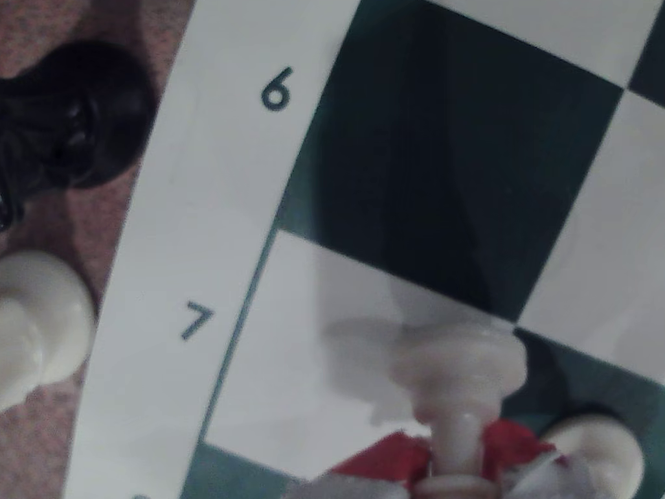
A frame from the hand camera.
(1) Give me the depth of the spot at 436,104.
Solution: 105 millimeters
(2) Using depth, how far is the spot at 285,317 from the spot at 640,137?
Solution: 57 millimeters
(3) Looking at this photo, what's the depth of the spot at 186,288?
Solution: 116 millimeters
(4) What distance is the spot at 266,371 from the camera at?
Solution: 119 millimeters
